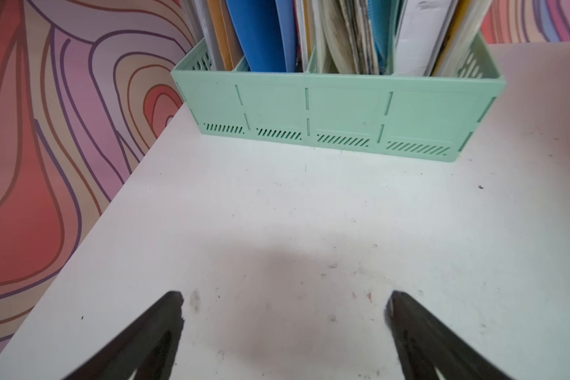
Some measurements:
Prompt: Which way, up or down in the wrist camera picture, should the jaws move so they point straight at the mint-green file holder at (337, 106)?
Response: Up

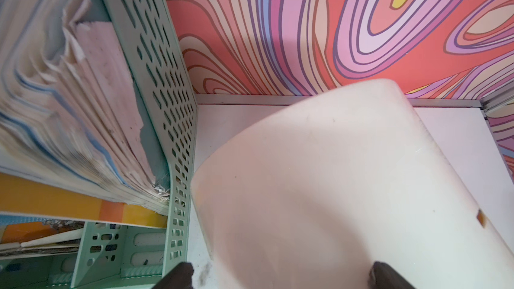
Prompt: Which way, up or down in the wrist camera picture, should the jaws move so they point straight at the chest at (335, 186)?
Response: Up

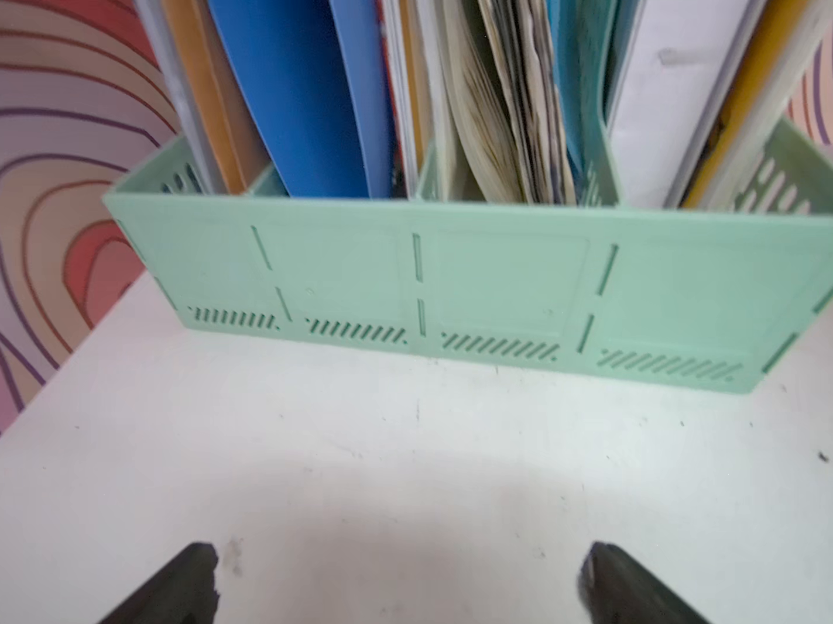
Prompt: Which way, up or down in the wrist camera picture, should the jaws move so they point straight at the mint-green file holder at (443, 286)?
Response: Up

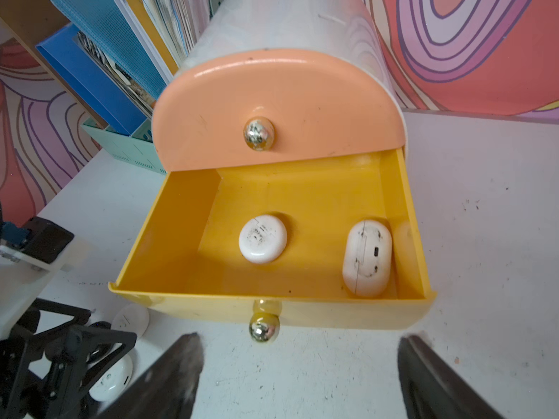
Prompt: Which way, up or down in the wrist camera picture, should the jaws move so they point straight at the peach drawer at (277, 107)?
Response: Up

